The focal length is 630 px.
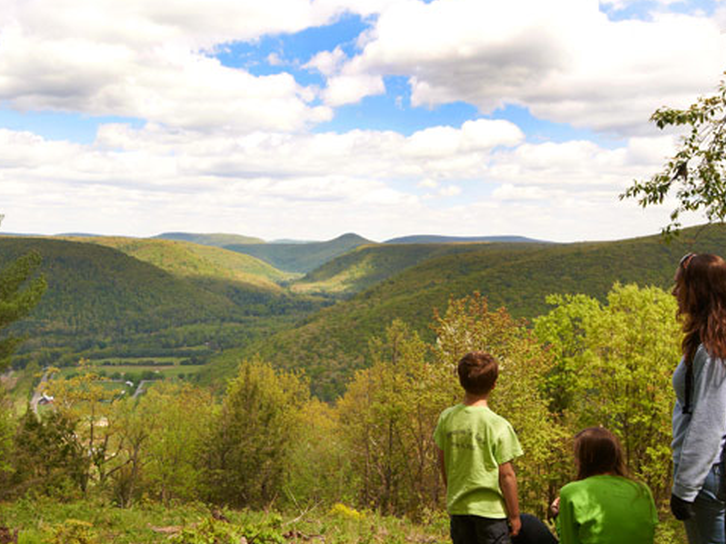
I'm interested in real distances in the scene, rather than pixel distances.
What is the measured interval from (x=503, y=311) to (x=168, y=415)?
84.4ft

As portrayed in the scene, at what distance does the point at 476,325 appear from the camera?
74.8ft

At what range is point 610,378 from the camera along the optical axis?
23898 mm

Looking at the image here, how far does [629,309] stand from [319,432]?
85.6 feet

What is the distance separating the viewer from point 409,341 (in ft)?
91.4

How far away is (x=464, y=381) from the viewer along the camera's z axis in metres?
4.33

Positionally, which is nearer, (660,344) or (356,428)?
(660,344)

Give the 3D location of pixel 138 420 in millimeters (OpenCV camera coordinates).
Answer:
(-13774, 9099, 37162)

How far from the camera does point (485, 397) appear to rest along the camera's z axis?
4.38 meters

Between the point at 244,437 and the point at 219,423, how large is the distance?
92.9 inches

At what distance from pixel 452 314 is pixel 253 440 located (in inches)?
604

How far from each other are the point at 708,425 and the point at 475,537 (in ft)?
5.31

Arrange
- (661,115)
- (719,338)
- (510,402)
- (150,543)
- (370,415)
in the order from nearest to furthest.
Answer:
(719,338) → (661,115) → (150,543) → (510,402) → (370,415)

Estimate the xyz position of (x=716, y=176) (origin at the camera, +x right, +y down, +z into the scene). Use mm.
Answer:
(3629, -976, 6927)

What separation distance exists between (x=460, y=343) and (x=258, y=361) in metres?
17.8

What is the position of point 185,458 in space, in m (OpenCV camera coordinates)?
(-11.23, 11.75, 38.41)

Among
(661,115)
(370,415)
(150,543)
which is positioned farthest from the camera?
(370,415)

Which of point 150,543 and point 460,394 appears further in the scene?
point 460,394

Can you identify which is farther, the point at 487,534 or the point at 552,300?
the point at 552,300

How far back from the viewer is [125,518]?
1057cm

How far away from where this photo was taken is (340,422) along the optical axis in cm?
3958

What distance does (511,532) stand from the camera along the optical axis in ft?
13.8

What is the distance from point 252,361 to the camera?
38.1 metres
